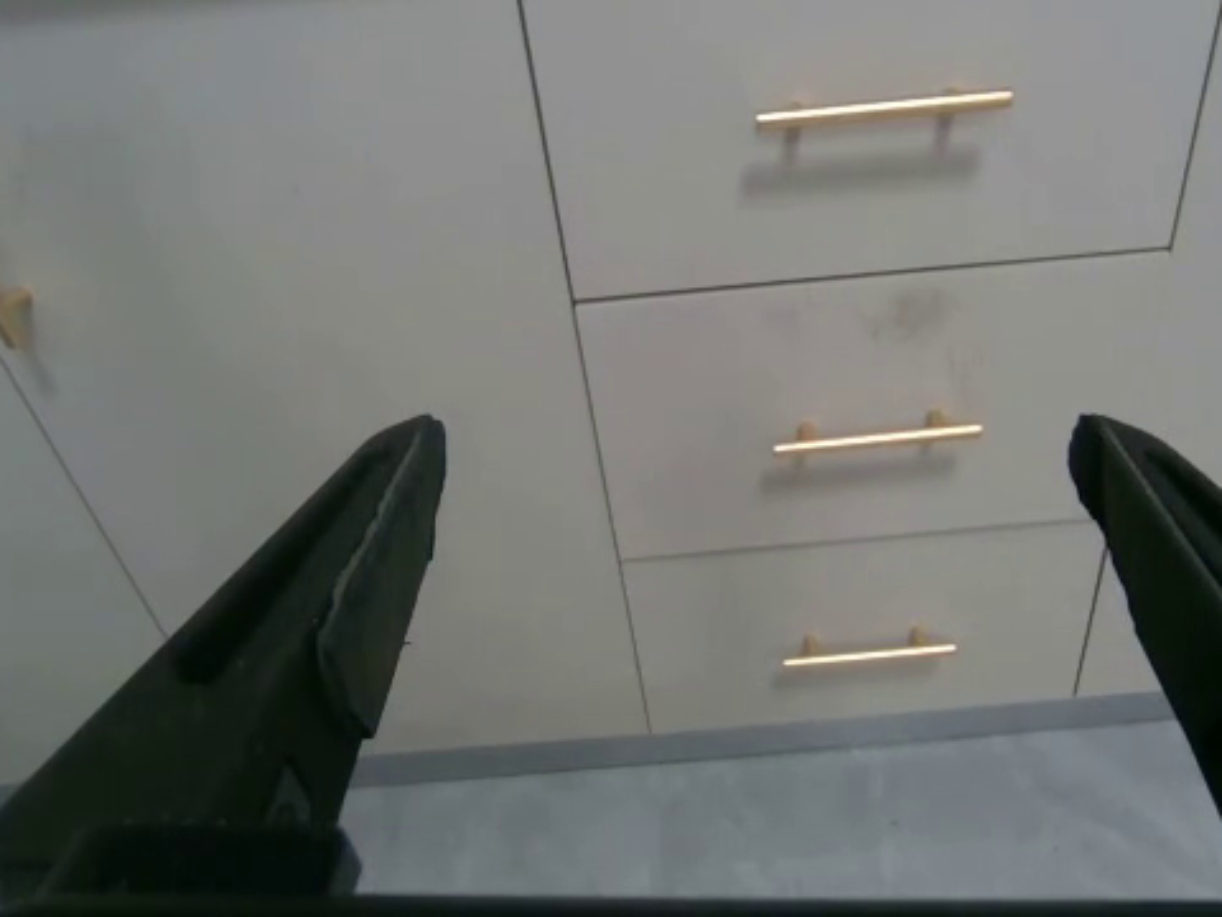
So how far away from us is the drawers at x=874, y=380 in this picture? 0.614 m
